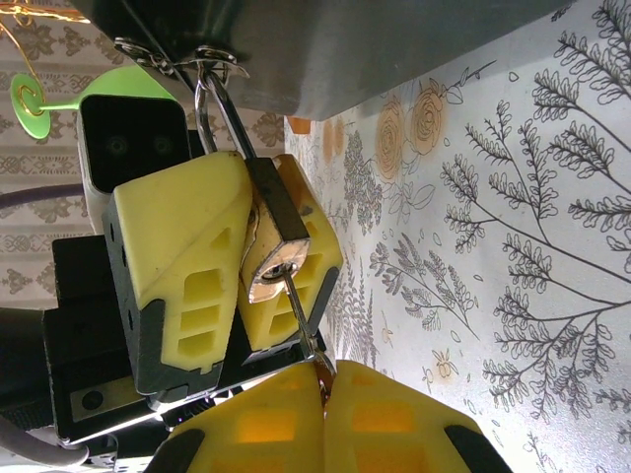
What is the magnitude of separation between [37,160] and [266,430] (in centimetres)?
80.7

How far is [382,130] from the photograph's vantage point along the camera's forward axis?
8.09 inches

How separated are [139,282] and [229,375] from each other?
6.1cm

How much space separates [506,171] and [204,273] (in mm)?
87

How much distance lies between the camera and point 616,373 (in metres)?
0.078

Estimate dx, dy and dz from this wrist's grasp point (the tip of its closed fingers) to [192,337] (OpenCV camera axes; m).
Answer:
(-0.036, -0.007, 0.014)

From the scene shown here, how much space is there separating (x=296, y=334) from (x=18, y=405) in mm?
134

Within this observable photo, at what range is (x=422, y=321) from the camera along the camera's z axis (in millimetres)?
165

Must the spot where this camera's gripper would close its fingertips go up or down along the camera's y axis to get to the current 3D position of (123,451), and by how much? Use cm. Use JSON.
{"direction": "down", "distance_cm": 9.0}

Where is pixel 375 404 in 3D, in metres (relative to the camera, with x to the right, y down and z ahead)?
(0.011, 0.031, 0.072)

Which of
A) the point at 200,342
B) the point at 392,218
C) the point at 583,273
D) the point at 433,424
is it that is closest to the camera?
the point at 433,424

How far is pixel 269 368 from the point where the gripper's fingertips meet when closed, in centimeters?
5.6

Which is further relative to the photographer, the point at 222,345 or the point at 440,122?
the point at 440,122

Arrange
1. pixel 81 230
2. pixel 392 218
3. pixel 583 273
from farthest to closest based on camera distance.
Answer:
pixel 81 230, pixel 392 218, pixel 583 273

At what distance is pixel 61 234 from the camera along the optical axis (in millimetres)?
714

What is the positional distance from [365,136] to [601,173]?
0.165 m

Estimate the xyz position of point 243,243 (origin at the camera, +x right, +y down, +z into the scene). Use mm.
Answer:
(-18, 2, 93)

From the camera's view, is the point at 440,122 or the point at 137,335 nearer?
the point at 137,335

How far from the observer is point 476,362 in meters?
0.126

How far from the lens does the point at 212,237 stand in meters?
0.088

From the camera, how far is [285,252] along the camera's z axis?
3.46 inches

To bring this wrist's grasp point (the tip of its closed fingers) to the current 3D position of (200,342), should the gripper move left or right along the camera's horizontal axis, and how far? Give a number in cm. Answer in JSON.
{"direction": "left", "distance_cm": 3.5}

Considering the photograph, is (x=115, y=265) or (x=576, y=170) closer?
(x=576, y=170)

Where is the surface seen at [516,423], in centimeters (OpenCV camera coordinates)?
(5.6, 5.3, 10.8)

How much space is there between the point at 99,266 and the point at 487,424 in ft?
0.466

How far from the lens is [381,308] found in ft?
0.710

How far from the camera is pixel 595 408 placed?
3.26 inches
